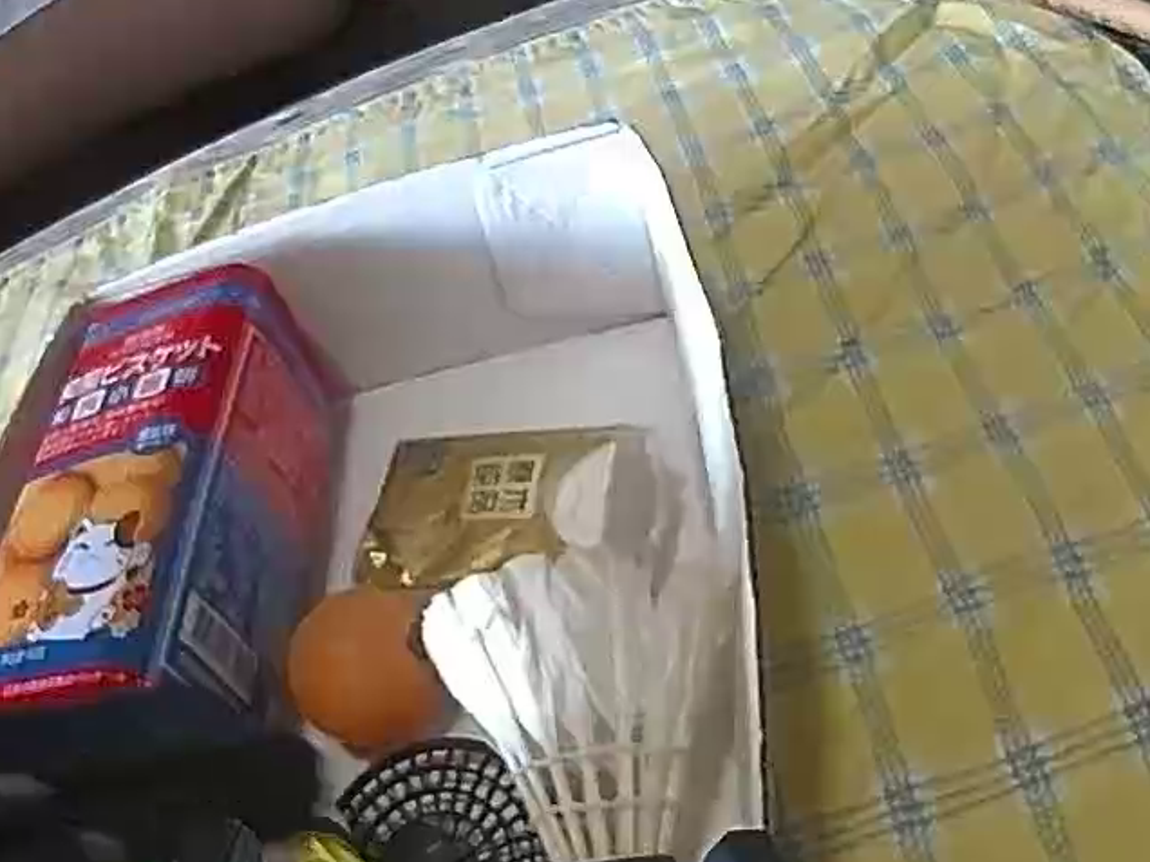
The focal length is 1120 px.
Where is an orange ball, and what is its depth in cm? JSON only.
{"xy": [360, 669], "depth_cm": 26.3}
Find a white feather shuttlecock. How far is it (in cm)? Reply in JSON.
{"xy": [595, 678], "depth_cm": 21.4}
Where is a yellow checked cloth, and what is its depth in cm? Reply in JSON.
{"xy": [1138, 515], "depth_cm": 24.0}
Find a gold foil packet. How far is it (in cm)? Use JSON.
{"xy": [487, 497], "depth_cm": 28.6}
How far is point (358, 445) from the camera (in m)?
0.358
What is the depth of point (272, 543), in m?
0.298
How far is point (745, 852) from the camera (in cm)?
11.3
